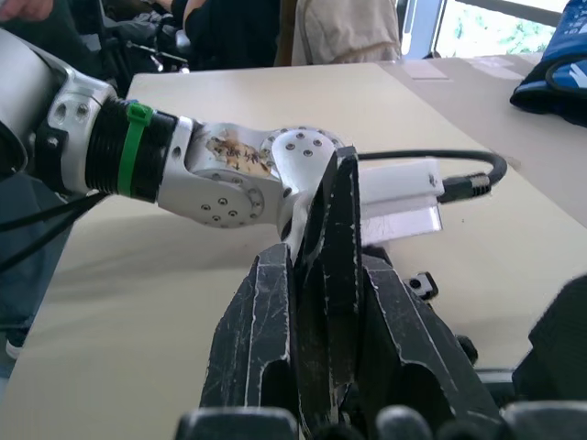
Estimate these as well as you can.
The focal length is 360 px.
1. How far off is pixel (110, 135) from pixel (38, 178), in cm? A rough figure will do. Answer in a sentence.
The distance separating pixel (38, 178) and pixel (110, 135) is roughly 5 centimetres.
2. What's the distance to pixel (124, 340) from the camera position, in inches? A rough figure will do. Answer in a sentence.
Relative to the camera, pixel (124, 340) sits at a depth of 8 inches.
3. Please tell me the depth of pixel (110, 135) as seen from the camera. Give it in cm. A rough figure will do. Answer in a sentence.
Pixel (110, 135) is at a depth of 19 centimetres.
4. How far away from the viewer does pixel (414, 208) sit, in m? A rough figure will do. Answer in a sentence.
The distance from the camera to pixel (414, 208) is 0.12 metres.
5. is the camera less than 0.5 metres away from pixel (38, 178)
yes
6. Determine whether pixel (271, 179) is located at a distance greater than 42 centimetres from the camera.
no
